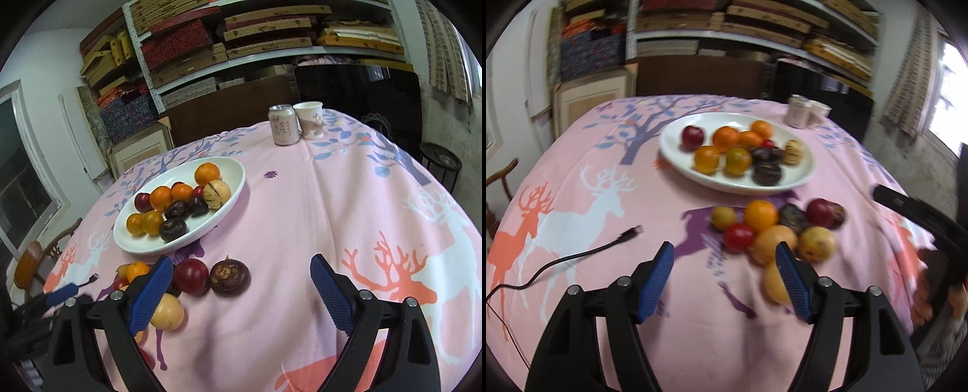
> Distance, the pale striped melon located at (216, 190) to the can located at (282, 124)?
24.1 cm
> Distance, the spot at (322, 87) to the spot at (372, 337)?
113.8 cm
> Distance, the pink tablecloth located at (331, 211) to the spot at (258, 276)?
12.3 cm
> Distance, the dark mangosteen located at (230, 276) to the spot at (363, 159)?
28.1 cm
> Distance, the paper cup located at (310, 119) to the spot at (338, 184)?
20.3 cm
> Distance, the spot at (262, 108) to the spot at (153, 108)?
80.1 cm
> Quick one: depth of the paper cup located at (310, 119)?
37.1 cm
